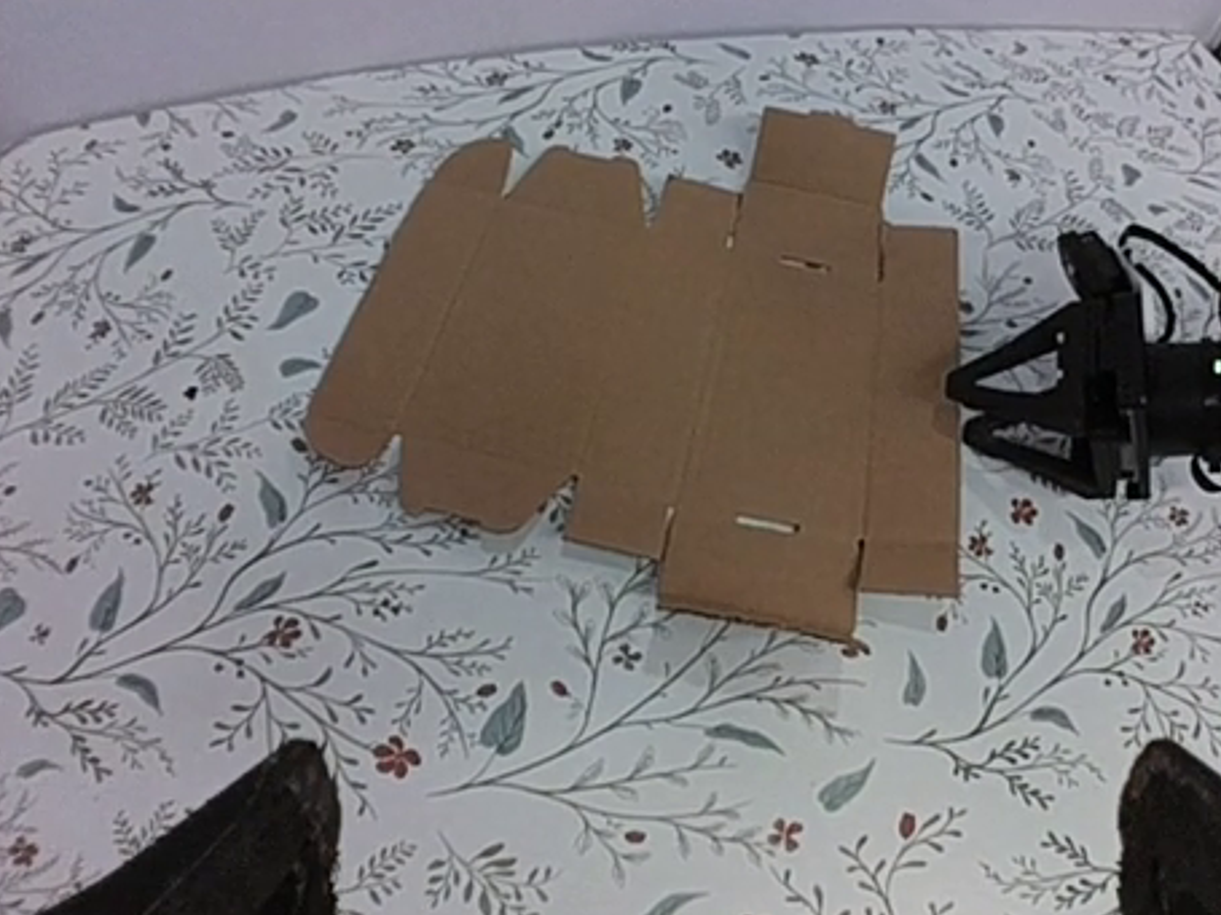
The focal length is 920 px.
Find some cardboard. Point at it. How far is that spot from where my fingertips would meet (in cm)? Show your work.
Where the fingertips would meet: pixel (730, 811), depth ≈ 9.3 cm
Cardboard: pixel (725, 366), depth ≈ 48.6 cm
Forward = object depth − fingertip depth = 48.6 − 9.3 = 39.3 cm
Right of the fingertips ≈ -0.1 cm
Down from the fingertips ≈ -3.7 cm
Straight-line distance = √(forward² + right² + down²) = √(39.3² + (-0.1)² + (-3.7)²) = 39.5 cm
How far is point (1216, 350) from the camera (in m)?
0.396
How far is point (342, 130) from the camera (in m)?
0.553
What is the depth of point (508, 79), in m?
0.611
